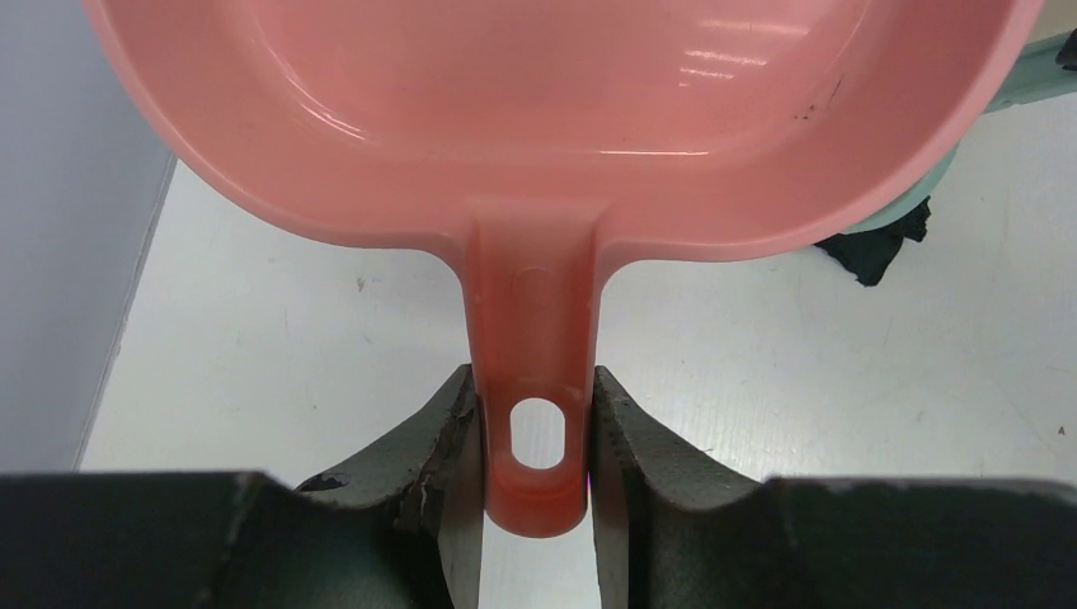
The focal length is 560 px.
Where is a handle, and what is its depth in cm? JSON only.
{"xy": [528, 272], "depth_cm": 11.3}
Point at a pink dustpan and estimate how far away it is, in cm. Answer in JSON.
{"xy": [551, 140], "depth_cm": 12.6}
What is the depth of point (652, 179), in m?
0.121
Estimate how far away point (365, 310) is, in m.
0.372
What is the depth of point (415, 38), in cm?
11.7
